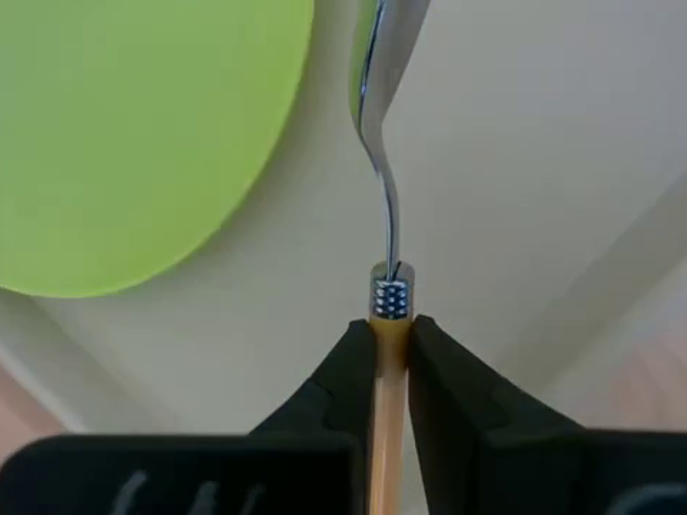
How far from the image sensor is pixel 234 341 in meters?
0.19

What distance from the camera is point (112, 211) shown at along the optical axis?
186mm

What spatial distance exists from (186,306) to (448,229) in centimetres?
11.0

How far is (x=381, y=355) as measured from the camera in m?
0.10

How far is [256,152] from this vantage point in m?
0.16

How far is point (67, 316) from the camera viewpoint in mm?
212

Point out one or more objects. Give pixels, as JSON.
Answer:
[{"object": "spoon", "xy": [381, 172]}]

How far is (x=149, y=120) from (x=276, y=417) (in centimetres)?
15.4

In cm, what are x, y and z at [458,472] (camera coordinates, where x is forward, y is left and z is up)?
(6.2, -1.6, -2.9)

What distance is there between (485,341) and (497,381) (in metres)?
0.09

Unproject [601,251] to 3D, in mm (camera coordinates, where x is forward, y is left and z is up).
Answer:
(147, -82, 2)

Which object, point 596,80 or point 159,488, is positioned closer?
point 159,488

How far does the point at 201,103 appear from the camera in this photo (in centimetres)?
17.1

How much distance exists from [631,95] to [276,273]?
0.13 m

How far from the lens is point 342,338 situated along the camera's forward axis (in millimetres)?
93

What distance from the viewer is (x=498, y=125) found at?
0.15 m

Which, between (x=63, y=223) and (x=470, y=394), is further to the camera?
(x=63, y=223)

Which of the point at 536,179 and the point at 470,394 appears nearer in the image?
the point at 470,394
